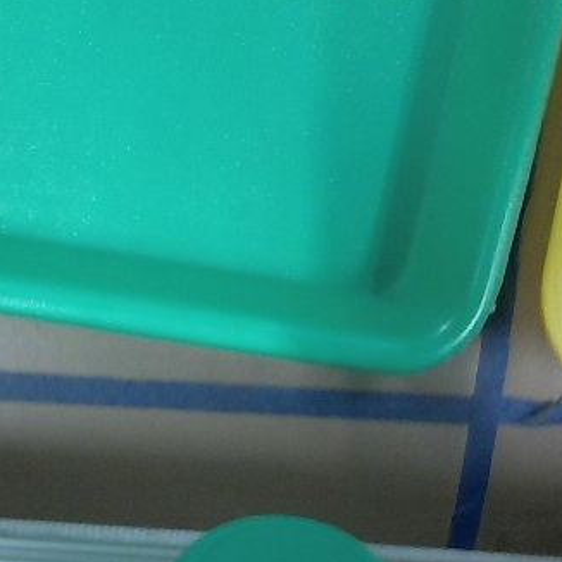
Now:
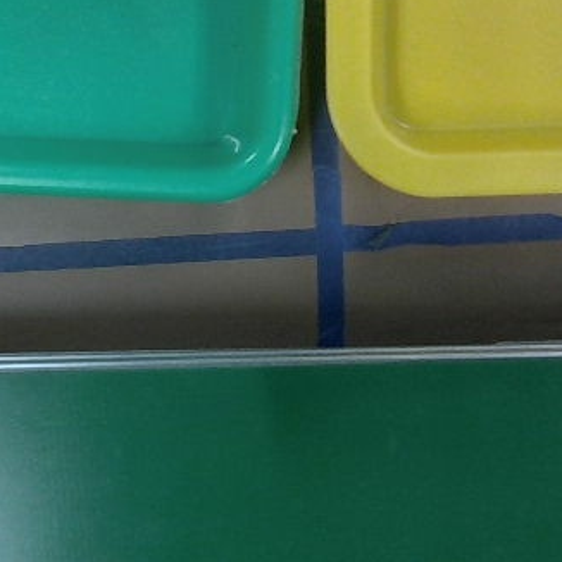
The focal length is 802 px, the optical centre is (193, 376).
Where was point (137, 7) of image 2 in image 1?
[322, 134]
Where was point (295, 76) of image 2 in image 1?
[507, 253]
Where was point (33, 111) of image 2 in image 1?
[184, 234]
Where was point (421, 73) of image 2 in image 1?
out of view
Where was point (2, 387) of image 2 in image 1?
out of view
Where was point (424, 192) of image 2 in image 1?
out of view
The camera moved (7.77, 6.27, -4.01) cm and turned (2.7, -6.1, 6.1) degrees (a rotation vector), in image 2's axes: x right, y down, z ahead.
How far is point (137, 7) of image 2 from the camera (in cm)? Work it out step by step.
Match in image 1: (322, 134)
Lens distortion: small
Corrected for the turn = (322, 134) rotated by (-2.7, 6.1, -6.1) degrees = (384, 153)
Parallax in x = 384 - 137 = 247 px
Pixels from centre = 384 - 193 = 191 px
Depth = (focal length × move right - pixels from centre × move ahead) / parallax = (802 × 7.77 - 191 × (-4.01)) / 247 = (6231.54 - (-765.91)) / 247 = 6997.45 / 247 = 28.3 cm
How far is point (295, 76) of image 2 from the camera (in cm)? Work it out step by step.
Match in image 1: (507, 253)
Lens distortion: small
Corrected for the turn = (507, 253) rotated by (-2.7, 6.1, -6.1) degrees = (593, 248)
Parallax in x = 593 - 295 = 298 px
Pixels from centre = 593 - 193 = 400 px
Depth = (focal length × move right - pixels from centre × move ahead) / parallax = (802 × 7.77 - 400 × (-4.01)) / 298 = (6231.54 - (-1604)) / 298 = 7835.54 / 298 = 26.3 cm
